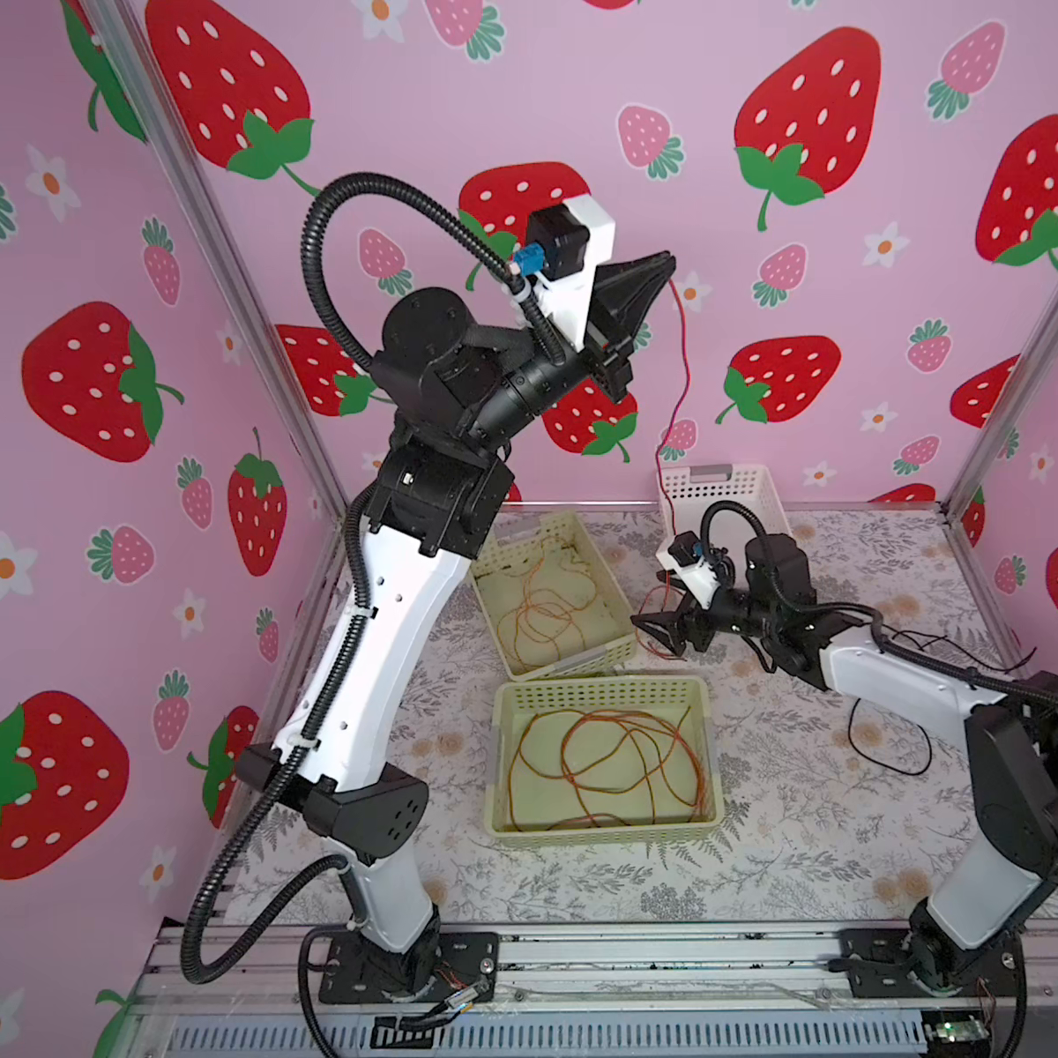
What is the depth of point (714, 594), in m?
0.78
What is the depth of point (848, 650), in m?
0.63
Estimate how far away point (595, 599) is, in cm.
108.8
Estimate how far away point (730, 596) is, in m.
0.77
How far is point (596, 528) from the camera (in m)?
1.21
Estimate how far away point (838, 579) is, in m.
1.13
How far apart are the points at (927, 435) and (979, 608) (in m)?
0.32
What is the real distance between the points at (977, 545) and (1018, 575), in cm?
14.5
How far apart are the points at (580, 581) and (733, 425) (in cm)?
38.6
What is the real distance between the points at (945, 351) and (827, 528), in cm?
35.1
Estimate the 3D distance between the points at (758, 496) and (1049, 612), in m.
0.51
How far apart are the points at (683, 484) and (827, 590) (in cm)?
32.3
